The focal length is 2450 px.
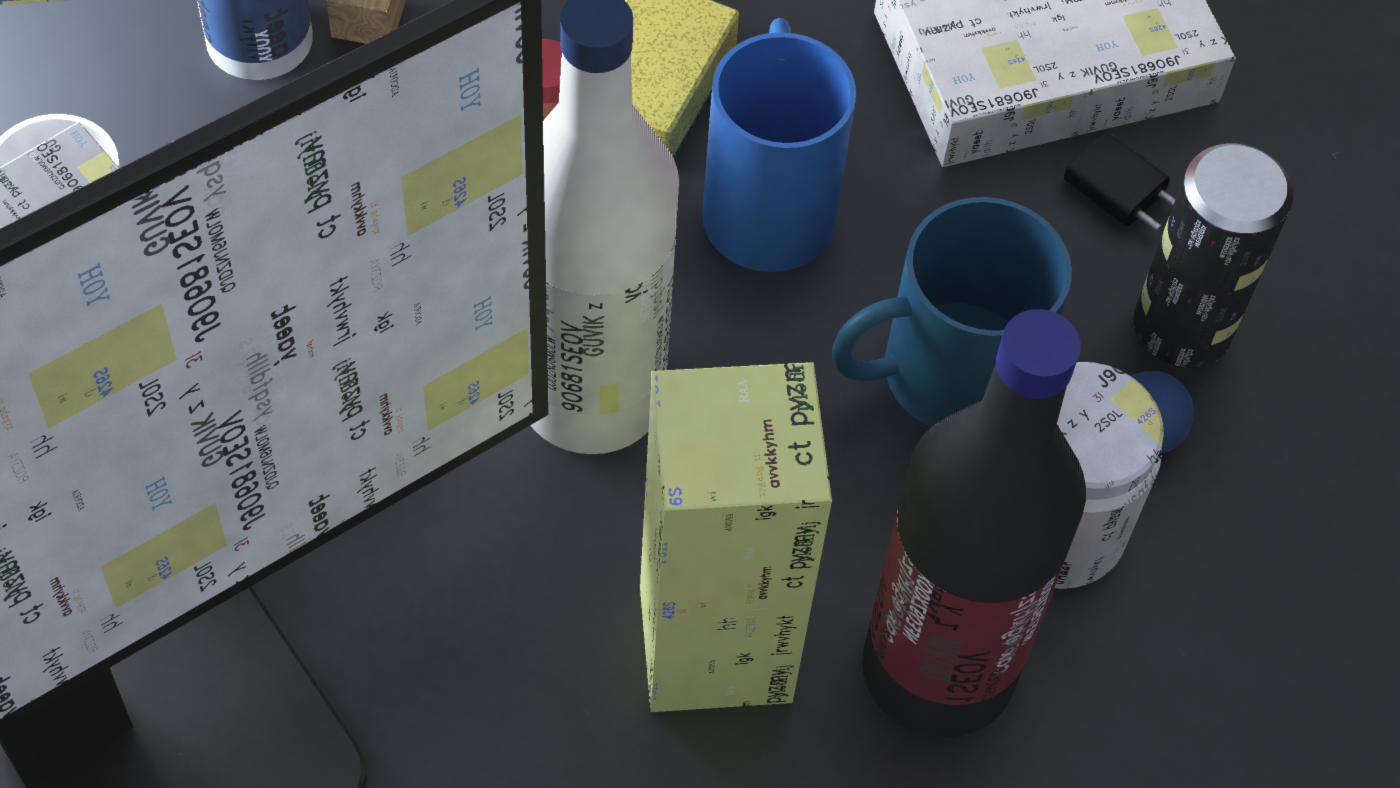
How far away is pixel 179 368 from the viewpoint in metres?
0.922

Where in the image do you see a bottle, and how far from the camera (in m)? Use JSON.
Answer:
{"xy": [604, 239], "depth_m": 1.082}

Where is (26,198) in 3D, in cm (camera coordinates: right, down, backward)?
(-29.3, -8.5, -106.5)

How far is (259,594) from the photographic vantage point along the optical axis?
3.931 ft

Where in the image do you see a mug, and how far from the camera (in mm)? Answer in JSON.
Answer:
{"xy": [770, 181], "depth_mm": 1235}

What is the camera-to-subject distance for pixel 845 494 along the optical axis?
1.241 meters

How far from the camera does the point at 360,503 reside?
1.094m

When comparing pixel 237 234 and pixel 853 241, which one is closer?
pixel 237 234

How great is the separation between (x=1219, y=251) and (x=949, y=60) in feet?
0.704

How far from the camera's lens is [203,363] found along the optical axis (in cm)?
92.9

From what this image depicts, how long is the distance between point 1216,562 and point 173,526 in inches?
20.70

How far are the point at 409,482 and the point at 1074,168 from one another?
0.434 meters

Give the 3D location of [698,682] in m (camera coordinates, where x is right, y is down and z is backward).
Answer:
(-0.001, 0.135, -1.150)

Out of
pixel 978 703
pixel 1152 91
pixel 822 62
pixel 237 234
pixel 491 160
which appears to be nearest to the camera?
pixel 237 234

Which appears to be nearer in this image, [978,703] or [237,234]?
[237,234]

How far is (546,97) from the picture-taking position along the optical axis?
3.953 ft

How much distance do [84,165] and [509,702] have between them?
322 mm

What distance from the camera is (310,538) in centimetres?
109.1

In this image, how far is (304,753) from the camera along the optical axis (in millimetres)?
1147
